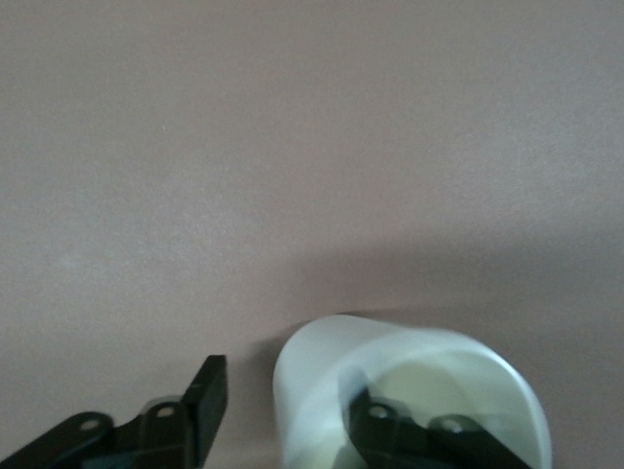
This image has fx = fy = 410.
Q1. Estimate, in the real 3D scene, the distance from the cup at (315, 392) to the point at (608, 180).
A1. ~17.5 cm.

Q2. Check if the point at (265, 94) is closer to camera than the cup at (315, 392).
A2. No.

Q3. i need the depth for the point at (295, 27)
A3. ~20.1 cm.

